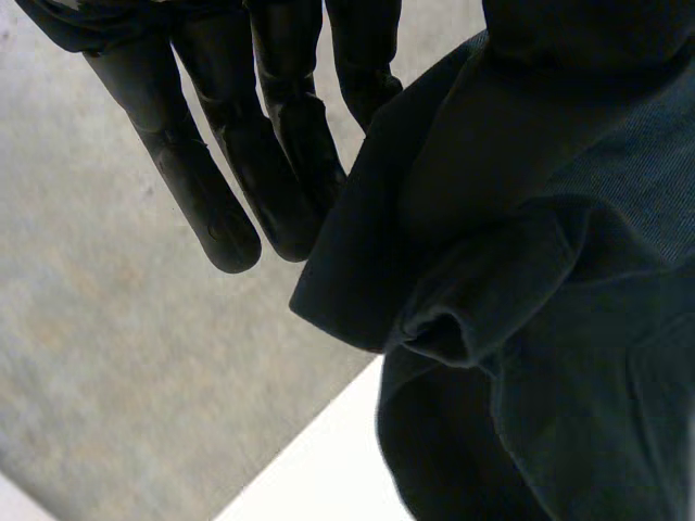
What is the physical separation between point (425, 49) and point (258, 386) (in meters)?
0.73

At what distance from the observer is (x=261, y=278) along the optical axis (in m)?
0.76

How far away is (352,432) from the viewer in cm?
64.7

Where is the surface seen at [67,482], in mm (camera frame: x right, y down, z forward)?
(-441, 344, 664)

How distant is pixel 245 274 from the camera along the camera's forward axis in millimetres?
749

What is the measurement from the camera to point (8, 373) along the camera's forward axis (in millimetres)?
641

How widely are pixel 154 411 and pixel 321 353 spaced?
297mm

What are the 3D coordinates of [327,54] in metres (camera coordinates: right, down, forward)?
(-0.039, -0.392, 0.794)

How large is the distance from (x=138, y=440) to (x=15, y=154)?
1.599 feet

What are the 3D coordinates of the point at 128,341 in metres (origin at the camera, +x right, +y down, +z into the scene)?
(-0.358, 0.126, 0.691)

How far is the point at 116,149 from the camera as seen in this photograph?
0.69 metres

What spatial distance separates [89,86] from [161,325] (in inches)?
15.77

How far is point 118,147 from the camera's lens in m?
0.69

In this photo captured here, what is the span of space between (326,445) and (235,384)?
194mm

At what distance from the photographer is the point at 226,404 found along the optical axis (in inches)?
29.03

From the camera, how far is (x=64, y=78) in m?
0.66

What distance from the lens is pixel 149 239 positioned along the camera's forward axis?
0.70 m

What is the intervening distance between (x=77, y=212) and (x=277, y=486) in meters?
0.54
